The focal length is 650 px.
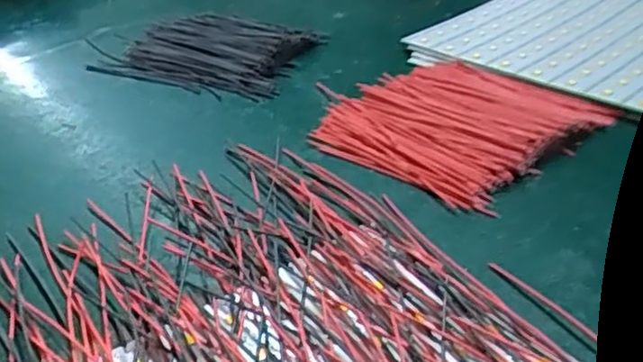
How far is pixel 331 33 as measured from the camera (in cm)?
53.9

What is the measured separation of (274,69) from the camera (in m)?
0.479

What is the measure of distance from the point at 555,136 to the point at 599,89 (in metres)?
0.079

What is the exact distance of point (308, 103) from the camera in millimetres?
435

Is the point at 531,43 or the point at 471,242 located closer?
the point at 471,242

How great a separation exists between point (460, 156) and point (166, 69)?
0.255 m

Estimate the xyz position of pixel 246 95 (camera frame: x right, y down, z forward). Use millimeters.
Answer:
(-53, -60, 455)

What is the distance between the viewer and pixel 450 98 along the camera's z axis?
0.397 meters

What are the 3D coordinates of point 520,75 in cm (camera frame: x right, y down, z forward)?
(13.3, -7.1, 43.2)

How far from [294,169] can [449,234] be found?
0.324 feet

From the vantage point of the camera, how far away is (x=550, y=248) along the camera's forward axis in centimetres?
29.3

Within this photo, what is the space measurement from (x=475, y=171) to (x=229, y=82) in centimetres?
20.8

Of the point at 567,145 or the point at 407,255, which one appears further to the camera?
the point at 567,145

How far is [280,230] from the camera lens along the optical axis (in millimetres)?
306

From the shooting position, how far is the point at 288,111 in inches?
17.01

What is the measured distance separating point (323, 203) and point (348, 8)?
31.7 centimetres

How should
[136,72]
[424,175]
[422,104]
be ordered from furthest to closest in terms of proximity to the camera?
[136,72] → [422,104] → [424,175]

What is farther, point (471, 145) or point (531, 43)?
point (531, 43)

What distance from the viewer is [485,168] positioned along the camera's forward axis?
0.339m

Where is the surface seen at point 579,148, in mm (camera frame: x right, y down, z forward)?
(144, -18, 362)

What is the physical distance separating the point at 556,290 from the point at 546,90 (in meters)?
0.183

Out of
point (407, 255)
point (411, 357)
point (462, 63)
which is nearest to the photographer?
point (411, 357)

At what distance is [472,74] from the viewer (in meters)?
0.430
